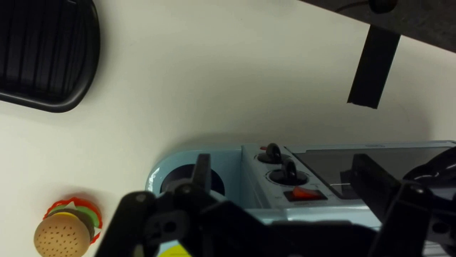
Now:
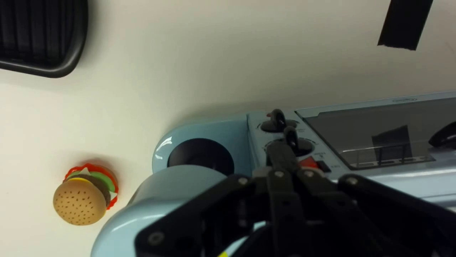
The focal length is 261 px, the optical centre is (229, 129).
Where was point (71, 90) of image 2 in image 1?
[68, 124]
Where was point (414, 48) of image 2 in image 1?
[375, 107]
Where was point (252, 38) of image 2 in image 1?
[244, 88]
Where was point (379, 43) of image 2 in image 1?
[348, 101]
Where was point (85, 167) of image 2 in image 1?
[72, 201]
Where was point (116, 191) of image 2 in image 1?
[100, 226]
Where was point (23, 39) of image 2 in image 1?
[27, 74]
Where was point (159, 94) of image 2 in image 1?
[155, 132]
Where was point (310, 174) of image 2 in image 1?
on the gripper
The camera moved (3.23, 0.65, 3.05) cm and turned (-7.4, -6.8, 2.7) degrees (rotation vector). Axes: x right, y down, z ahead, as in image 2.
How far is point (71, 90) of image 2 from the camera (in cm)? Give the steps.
Match in image 1: (68, 124)
Lens distortion: small
Without the rotation = (68, 124) rotated by (7.4, 6.8, -2.7) degrees = (106, 98)
Disparity in x = 106 − 71 = 35 px
Pixels from centre = 106 − 229 = -123 px
Depth = (focal length × move right − pixels from centre × move ahead) ÷ disparity = (261 × 3.23 − (-123) × 3.05) ÷ 35 = (843.03 − (-375.15)) ÷ 35 = 1218.18 ÷ 35 = 34.8 cm
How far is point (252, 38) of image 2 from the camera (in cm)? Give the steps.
Match in image 1: (244, 88)
Lens distortion: small
Without the rotation = (244, 88) rotated by (7.4, 6.8, -2.7) degrees = (274, 50)
Disparity in x = 274 − 252 = 22 px
Pixels from centre = 274 − 229 = 45 px
Depth = (focal length × move right − pixels from centre × move ahead) ÷ disparity = (261 × 3.23 − 45 × 3.05) ÷ 22 = (843.03 − 137.25) ÷ 22 = 705.78 ÷ 22 = 32.1 cm
